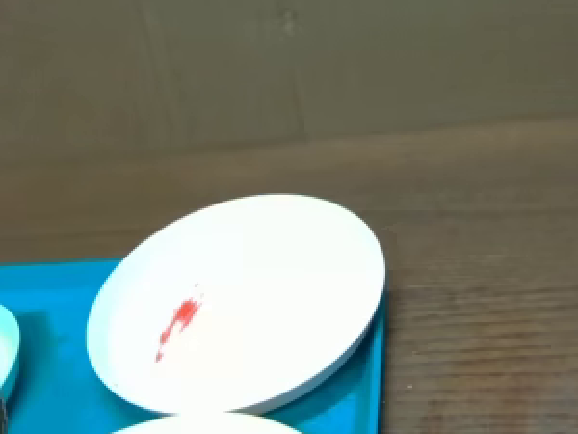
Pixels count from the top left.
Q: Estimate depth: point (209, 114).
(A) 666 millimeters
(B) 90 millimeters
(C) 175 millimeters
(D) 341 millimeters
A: (A) 666 millimeters
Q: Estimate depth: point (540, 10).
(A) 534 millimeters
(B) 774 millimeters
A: (A) 534 millimeters
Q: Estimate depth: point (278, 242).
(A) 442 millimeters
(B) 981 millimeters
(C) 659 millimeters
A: (A) 442 millimeters
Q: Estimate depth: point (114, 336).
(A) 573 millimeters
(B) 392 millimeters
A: (B) 392 millimeters
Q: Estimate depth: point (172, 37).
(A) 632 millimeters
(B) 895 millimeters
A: (A) 632 millimeters
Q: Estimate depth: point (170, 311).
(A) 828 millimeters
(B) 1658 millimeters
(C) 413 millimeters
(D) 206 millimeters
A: (C) 413 millimeters
